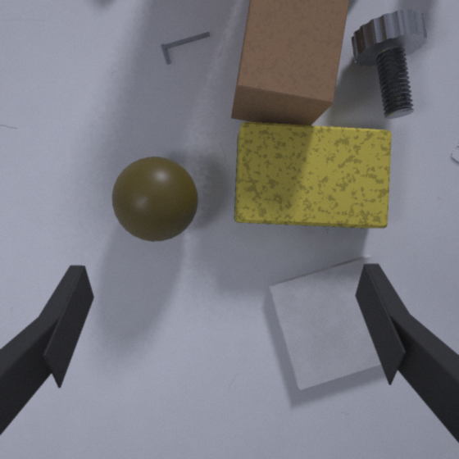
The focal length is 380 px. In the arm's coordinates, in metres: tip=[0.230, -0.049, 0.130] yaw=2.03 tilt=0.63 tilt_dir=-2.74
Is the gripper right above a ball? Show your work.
Ball: pixel (155, 198)
Spot straight below the gripper: (216, 251)
Offset right in the image: about -0.037 m
Offset up in the image: about 0.036 m
Image right, in the arm's axes = (cos(yaw), sin(yaw)) = (cos(2.03), sin(2.03)) = (-0.443, 0.896)
Image up, in the arm's axes = (-sin(yaw), cos(yaw)) = (-0.896, -0.443)
Move = offset right * image right + offset up * image up = -0.037 * (-0.443, 0.896) + 0.036 * (-0.896, -0.443) = (-0.016, -0.049) m
New position = tip + move = (0.230, -0.049) + (-0.016, -0.049) = (0.214, -0.098) m
Distance to move = sqrt((-0.016)^2 + (-0.049)^2) = 0.052 m
Lined up (within 0.02 m)? 0.052 >= 0.02, so no
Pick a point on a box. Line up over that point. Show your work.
Box: pixel (289, 61)
Spot straight below the gripper: (216, 251)
Offset right in the image: about 0.042 m
Offset up in the image: about 0.115 m
Image right, in the arm's axes = (cos(yaw), sin(yaw)) = (cos(2.03), sin(2.03)) = (-0.443, 0.896)
Image up, in the arm's axes = (-sin(yaw), cos(yaw)) = (-0.896, -0.443)
Move = offset right * image right + offset up * image up = 0.042 * (-0.443, 0.896) + 0.115 * (-0.896, -0.443) = (-0.122, -0.013) m
New position = tip + move = (0.230, -0.049) + (-0.122, -0.013) = (0.108, -0.062) m
Distance to move = sqrt((-0.122)^2 + (-0.013)^2) = 0.123 m
Lined up already (within 0.02 m)? 0.123 >= 0.02, so no
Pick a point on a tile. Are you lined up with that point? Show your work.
Tile: pixel (324, 323)
Spot straight below the gripper: (216, 251)
Offset right in the image: about 0.080 m
Offset up in the image: about -0.053 m
Image right, in the arm's axes = (cos(yaw), sin(yaw)) = (cos(2.03), sin(2.03)) = (-0.443, 0.896)
Image up, in the arm's axes = (-sin(yaw), cos(yaw)) = (-0.896, -0.443)
Move = offset right * image right + offset up * image up = 0.080 * (-0.443, 0.896) + (-0.053) * (-0.896, -0.443) = (0.012, 0.095) m
New position = tip + move = (0.230, -0.049) + (0.012, 0.095) = (0.242, 0.046) m
Distance to move = sqrt(0.012^2 + 0.095^2) = 0.096 m
Lined up (within 0.02 m)? 0.096 >= 0.02, so no
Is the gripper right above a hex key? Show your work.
Hex key: pixel (180, 43)
Spot straight below the gripper: (216, 251)
Offset right in the image: about -0.025 m
Offset up in the image: about 0.155 m
Image right, in the arm's axes = (cos(yaw), sin(yaw)) = (cos(2.03), sin(2.03)) = (-0.443, 0.896)
Image up, in the arm's axes = (-sin(yaw), cos(yaw)) = (-0.896, -0.443)
Move = offset right * image right + offset up * image up = -0.025 * (-0.443, 0.896) + 0.155 * (-0.896, -0.443) = (-0.128, -0.091) m
New position = tip + move = (0.230, -0.049) + (-0.128, -0.091) = (0.102, -0.140) m
Distance to move = sqrt((-0.128)^2 + (-0.091)^2) = 0.157 m
Lined up (within 0.02 m)? 0.157 >= 0.02, so no
